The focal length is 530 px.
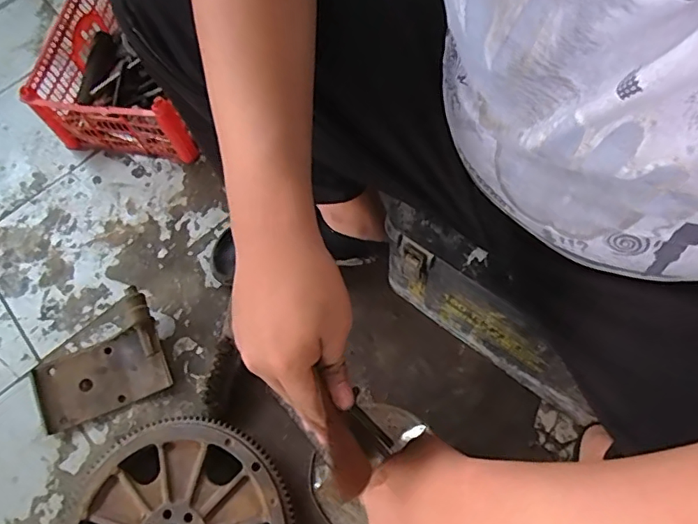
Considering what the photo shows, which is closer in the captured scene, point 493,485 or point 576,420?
point 493,485

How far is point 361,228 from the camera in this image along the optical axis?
749 mm

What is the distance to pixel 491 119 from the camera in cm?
38.1

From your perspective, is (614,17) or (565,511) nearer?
(614,17)

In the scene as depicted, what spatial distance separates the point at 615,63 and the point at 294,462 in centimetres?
64.9

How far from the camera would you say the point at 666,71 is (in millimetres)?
218

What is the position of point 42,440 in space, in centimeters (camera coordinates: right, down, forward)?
(-45.3, 26.3, 77.0)

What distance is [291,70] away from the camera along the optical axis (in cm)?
37.9

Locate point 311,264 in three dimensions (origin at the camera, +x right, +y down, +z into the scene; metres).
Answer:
(-0.025, 0.002, 0.349)

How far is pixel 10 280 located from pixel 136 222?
8.89 inches

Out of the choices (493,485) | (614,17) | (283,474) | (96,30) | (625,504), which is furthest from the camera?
(96,30)

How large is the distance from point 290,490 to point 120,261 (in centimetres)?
46.8

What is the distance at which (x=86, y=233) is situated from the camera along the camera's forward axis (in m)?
0.911

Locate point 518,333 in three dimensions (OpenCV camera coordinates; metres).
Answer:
(0.204, 0.087, 0.648)

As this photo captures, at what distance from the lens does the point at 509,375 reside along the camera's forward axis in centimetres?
77.8

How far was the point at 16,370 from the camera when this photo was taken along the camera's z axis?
818mm

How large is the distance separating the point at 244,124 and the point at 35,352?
67.8cm

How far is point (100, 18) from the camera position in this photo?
0.960 meters

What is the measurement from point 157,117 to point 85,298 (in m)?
0.319

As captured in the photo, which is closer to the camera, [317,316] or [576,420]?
[317,316]

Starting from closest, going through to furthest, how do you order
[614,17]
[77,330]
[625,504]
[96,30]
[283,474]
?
[614,17] < [625,504] < [283,474] < [77,330] < [96,30]

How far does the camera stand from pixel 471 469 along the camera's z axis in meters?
0.358

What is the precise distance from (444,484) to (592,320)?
0.607ft
